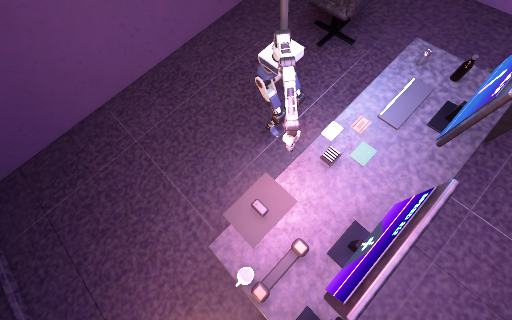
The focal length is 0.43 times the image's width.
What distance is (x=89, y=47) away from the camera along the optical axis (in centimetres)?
248.1

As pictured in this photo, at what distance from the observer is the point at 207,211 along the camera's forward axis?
7.653 ft

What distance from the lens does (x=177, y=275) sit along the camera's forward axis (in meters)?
2.134

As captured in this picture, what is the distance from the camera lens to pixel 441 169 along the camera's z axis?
153.5 centimetres

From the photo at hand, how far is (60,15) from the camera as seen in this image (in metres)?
2.151

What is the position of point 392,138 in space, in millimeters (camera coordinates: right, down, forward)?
(976, -154, 1650)

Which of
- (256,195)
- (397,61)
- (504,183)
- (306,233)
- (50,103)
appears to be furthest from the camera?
(50,103)

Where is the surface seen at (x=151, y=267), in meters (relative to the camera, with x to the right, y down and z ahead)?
(-0.989, 1.017, 2.183)

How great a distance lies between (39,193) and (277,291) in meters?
2.873

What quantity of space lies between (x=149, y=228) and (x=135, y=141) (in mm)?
1058

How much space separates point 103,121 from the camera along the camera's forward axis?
2.891m

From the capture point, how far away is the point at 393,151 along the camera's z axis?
63.52 inches

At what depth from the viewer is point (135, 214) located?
239.4cm

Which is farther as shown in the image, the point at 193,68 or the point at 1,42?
the point at 193,68

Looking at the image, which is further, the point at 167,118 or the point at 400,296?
the point at 167,118

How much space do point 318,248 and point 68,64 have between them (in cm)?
301.7

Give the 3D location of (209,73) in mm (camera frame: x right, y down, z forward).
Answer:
(-608, -1132, 3018)

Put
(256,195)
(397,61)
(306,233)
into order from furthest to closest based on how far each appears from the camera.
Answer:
(397,61) → (256,195) → (306,233)

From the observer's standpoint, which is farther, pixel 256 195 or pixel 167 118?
pixel 167 118

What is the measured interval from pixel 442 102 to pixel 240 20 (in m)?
2.786

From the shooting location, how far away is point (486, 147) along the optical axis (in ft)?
7.553

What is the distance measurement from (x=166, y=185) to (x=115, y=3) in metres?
1.963

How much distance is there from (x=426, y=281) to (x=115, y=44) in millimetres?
3899
